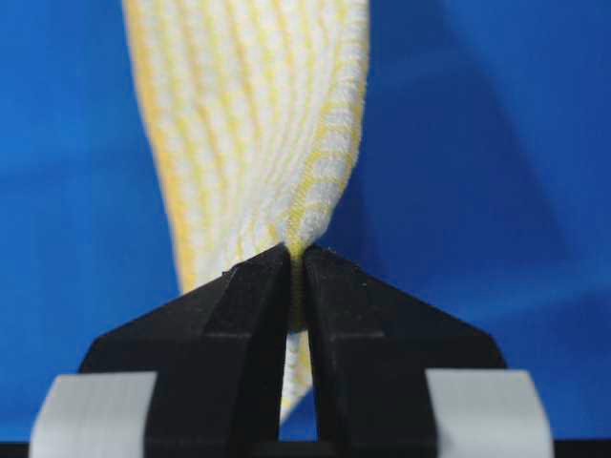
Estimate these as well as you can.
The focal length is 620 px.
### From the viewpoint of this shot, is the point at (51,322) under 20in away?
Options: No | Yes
Yes

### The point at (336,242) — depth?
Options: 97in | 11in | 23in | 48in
11in

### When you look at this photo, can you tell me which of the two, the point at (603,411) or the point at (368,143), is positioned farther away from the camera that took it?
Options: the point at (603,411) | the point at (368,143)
the point at (368,143)

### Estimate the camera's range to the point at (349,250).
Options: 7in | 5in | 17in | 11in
11in

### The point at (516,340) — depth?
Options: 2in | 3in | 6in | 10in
10in

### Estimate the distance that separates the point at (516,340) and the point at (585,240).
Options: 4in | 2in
2in

